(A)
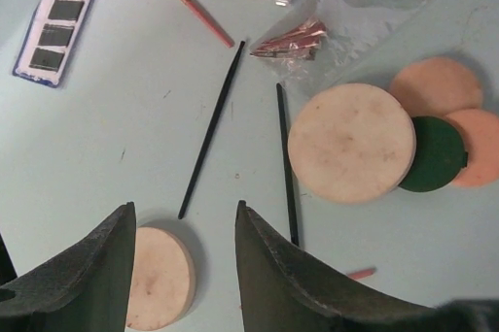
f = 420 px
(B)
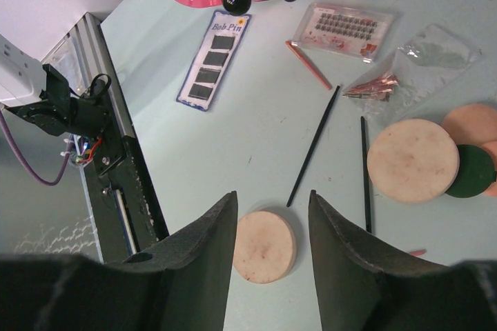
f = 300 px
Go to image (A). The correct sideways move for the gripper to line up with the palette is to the left.
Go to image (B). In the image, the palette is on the right.
